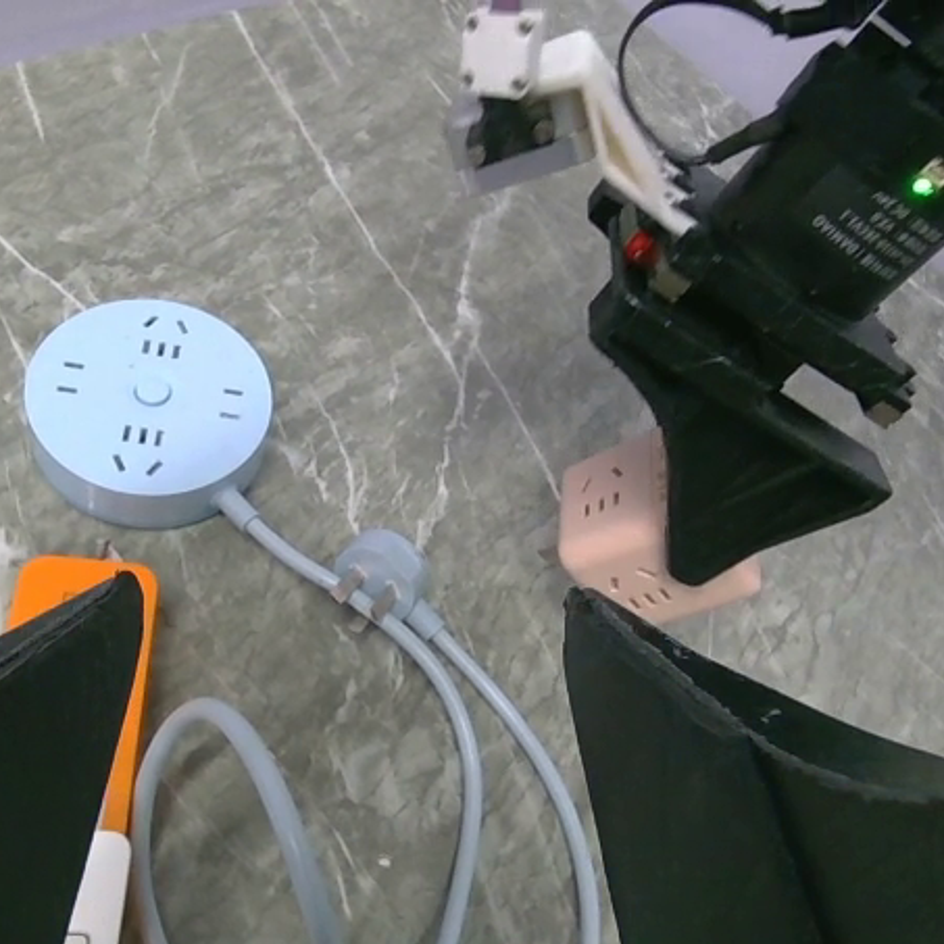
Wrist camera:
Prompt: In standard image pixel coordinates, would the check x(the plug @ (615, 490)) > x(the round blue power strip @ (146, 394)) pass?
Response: yes

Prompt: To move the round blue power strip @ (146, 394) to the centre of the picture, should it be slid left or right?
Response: right

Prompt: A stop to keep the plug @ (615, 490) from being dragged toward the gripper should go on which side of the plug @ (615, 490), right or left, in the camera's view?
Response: left

